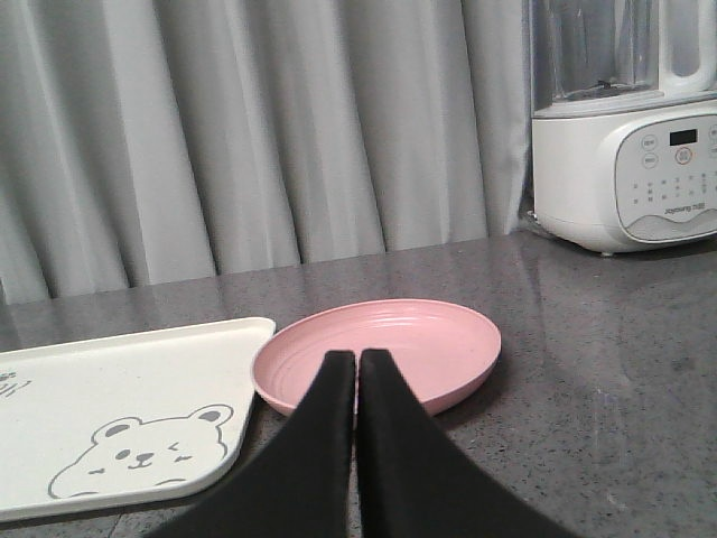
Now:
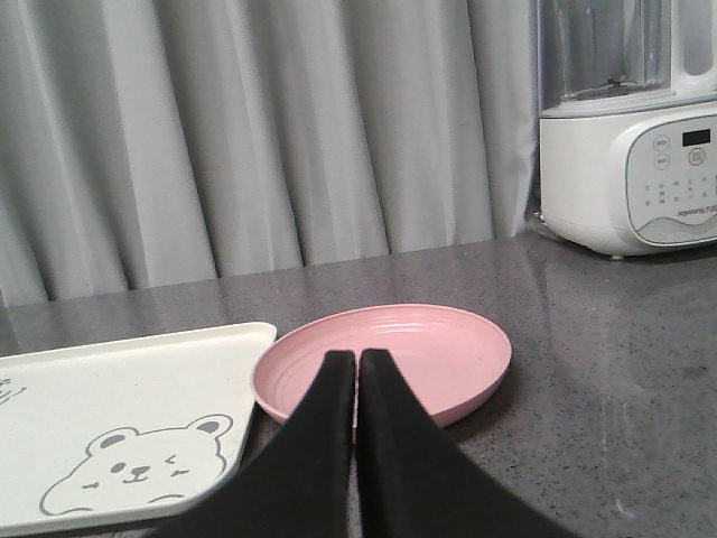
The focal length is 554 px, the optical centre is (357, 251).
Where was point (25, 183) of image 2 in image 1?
[27, 182]
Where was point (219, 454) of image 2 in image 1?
[220, 441]
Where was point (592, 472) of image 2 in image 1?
[576, 455]
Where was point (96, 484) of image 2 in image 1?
[102, 470]
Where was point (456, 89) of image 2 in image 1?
[451, 90]
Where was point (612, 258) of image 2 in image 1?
[602, 255]
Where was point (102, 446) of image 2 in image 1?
[107, 435]
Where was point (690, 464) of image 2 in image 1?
[669, 447]
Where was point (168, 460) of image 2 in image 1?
[171, 447]
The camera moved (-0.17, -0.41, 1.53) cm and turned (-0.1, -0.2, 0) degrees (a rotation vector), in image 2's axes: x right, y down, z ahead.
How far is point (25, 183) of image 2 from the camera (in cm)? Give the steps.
Match in image 1: (27, 182)
Lens distortion: small
Corrected for the turn = (27, 182) rotated by (0.1, 0.2, 0) degrees = (30, 181)
Parallax in x = 30 − 25 = 5 px, too small to triangulate
Depth ≈ 79.9 cm
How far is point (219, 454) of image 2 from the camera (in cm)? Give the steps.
Match in image 1: (220, 441)
Lens distortion: small
Corrected for the turn = (220, 441) rotated by (0.1, 0.2, 0) degrees = (222, 440)
Parallax in y = 440 − 454 = -14 px
Pixels from centre = 440 − 251 = 189 px
Depth = (focal length × move down − pixels from centre × move ahead) ÷ parallax = (554 × (-0.41) − 189 × 1.53) ÷ (-14) = (-227.14 − 289.17) ÷ (-14) = -516.31 ÷ (-14) = 36.9 cm
